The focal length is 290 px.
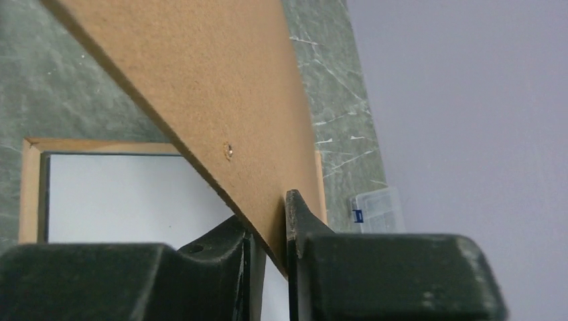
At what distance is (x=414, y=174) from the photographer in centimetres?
65.7

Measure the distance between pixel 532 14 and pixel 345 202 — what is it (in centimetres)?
45.6

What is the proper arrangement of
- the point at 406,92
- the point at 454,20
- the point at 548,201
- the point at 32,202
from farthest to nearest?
the point at 406,92
the point at 454,20
the point at 548,201
the point at 32,202

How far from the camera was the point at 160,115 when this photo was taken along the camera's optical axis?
0.188 ft

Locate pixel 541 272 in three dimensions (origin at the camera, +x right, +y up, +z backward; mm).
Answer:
(433, -195, -494)

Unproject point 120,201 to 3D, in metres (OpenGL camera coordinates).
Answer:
(-0.217, -0.055, -0.371)

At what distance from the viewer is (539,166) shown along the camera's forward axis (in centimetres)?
48.2

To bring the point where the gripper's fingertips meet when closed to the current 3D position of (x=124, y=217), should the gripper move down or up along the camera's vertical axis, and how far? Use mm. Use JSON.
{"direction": "down", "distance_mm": 57}

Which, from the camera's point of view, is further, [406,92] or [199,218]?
[406,92]

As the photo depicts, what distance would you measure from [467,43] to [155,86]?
0.64 meters

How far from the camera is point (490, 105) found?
527 millimetres

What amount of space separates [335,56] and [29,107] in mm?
568

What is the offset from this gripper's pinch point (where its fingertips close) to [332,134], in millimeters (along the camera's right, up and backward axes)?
(100, 73, -482)

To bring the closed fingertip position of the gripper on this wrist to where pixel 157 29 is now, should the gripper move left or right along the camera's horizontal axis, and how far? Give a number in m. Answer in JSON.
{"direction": "left", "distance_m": 0.023}

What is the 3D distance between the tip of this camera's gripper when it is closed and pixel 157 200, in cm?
30.7

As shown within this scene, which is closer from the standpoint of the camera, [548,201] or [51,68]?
[51,68]

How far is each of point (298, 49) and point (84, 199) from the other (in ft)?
1.53

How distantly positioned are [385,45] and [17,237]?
730 millimetres

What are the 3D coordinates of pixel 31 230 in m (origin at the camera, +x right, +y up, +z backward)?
(-0.278, -0.077, -0.311)

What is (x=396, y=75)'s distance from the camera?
0.67 m

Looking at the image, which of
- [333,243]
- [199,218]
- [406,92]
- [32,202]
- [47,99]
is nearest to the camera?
[333,243]

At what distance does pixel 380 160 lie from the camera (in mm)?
717

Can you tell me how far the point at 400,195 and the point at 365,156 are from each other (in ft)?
0.41

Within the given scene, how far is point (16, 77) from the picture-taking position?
33.0 centimetres

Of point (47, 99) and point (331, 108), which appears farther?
point (331, 108)

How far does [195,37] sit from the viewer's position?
0.08m

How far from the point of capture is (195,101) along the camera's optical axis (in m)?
0.07
